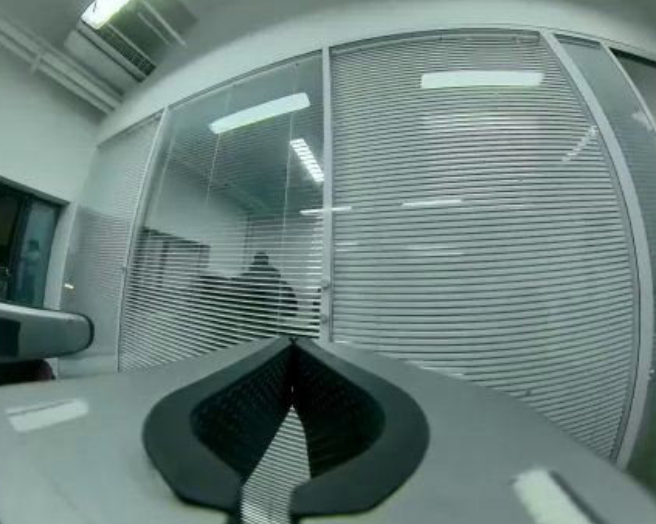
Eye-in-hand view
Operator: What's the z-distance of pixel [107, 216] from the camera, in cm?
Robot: 121.9 centimeters
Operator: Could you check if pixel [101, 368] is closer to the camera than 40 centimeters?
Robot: nope
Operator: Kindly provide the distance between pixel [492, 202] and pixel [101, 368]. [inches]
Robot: 83.8 inches
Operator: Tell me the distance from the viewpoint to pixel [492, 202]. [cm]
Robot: 71.2 centimeters
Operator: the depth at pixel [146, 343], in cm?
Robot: 96.5 centimeters
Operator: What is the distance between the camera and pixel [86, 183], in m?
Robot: 1.458 meters
